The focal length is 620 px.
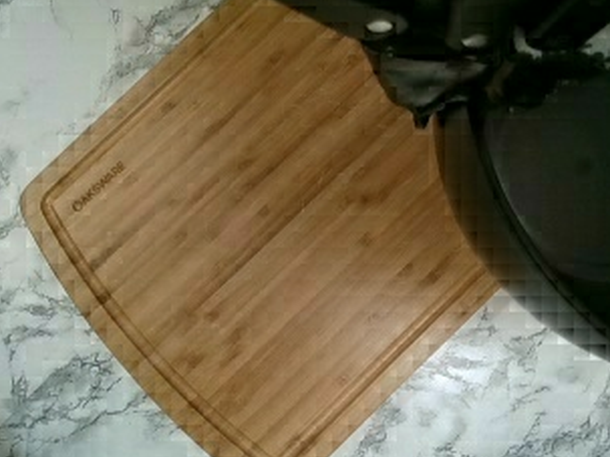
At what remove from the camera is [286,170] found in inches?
18.00

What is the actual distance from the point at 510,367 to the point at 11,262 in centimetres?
38.4

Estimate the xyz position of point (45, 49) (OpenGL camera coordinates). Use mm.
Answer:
(-211, 146, -517)

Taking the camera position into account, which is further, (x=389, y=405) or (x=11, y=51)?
(x=11, y=51)

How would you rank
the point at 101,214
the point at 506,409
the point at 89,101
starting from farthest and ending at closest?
the point at 89,101, the point at 101,214, the point at 506,409

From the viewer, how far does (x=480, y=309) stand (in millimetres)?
442

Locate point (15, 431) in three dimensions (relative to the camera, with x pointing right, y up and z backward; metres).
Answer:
(-0.214, -0.151, -0.473)

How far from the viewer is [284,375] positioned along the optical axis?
43.8 centimetres

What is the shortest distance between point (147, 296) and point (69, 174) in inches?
4.40

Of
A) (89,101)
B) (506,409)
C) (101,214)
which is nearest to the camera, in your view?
(506,409)

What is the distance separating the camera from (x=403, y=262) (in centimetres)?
44.1

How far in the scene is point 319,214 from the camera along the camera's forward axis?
1.476ft

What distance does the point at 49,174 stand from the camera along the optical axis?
477 mm

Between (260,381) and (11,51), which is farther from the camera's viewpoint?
(11,51)

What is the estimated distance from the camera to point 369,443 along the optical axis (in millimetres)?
437

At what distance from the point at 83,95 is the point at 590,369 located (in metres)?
0.436

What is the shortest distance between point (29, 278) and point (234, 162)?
0.183m

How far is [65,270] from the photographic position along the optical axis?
46.4cm

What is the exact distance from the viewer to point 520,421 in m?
0.432

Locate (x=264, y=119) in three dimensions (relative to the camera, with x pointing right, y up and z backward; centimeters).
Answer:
(-3.0, 8.1, -46.5)

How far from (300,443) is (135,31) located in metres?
0.343

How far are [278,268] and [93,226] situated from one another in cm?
14.2

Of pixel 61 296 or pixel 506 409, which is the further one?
pixel 61 296
